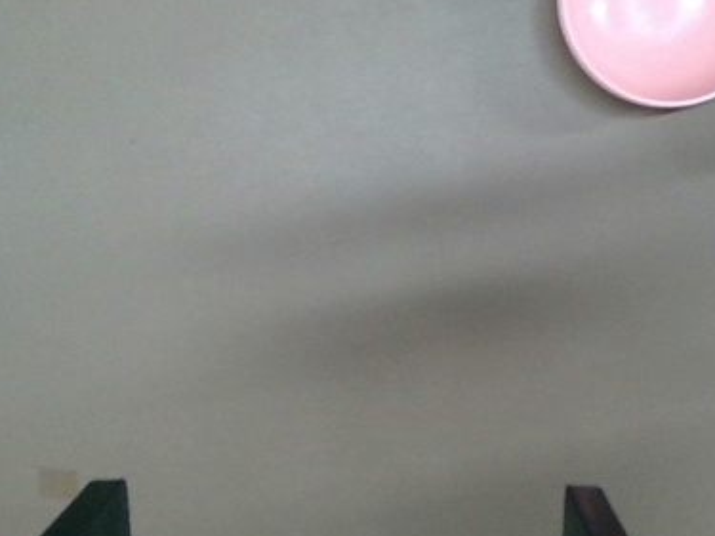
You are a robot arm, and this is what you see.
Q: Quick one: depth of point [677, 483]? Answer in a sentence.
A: The depth is 53.4 cm.
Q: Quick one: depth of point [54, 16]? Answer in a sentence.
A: The depth is 51.2 cm.
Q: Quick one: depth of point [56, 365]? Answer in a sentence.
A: The depth is 55.8 cm.
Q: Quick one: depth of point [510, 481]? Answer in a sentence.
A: The depth is 54.4 cm.
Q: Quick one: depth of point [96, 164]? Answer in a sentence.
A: The depth is 52.8 cm.
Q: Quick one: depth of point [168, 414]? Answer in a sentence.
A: The depth is 55.7 cm.
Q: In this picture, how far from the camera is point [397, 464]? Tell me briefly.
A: Depth: 54.9 cm.
